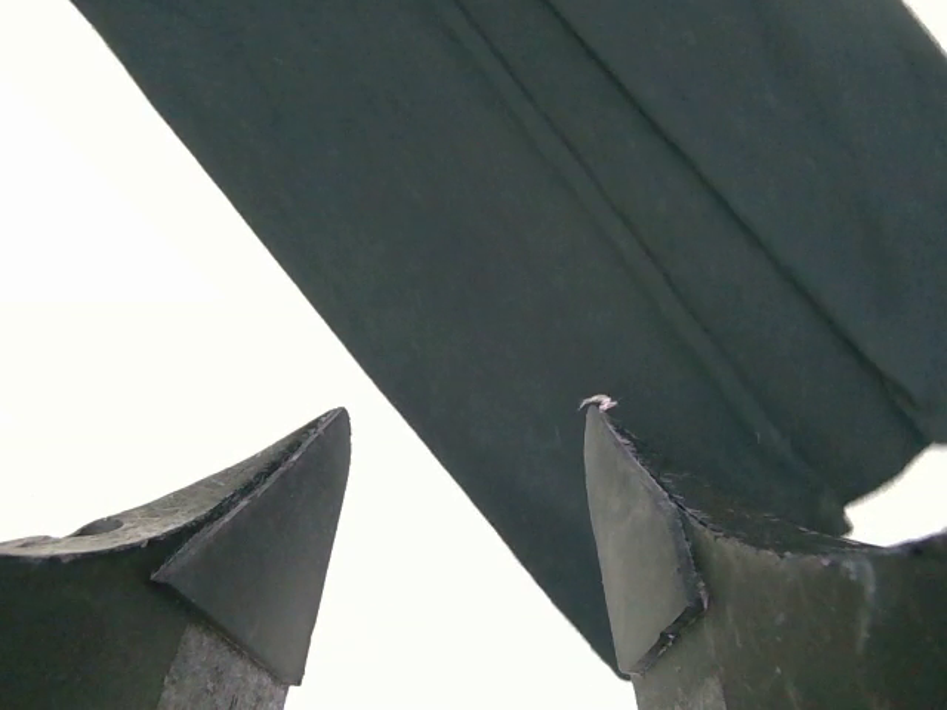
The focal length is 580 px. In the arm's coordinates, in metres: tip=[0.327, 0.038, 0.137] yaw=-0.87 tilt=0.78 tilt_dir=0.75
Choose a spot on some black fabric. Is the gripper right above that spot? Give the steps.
Black fabric: at (672, 207)
Where the gripper would land: (490, 366)
Gap right in the image ≈ 0.082 m
Gap up in the image ≈ 0.072 m
Image right, in the arm's axes = (cos(yaw), sin(yaw)) = (cos(-0.87), sin(-0.87)) = (0.645, -0.764)
Image up, in the arm's axes = (-sin(yaw), cos(yaw)) = (0.764, 0.645)
Move = gap right × image right + gap up × image up = 0.082 × (0.645, -0.764) + 0.072 × (0.764, 0.645) = (0.108, -0.016) m
Target = tip + move = (0.327, 0.038) + (0.108, -0.016) = (0.435, 0.022) m
Length of the move = √(0.108² + (-0.016)²) = 0.109 m
Lined up (within 0.02 m)? 0.109 ≥ 0.02, so no
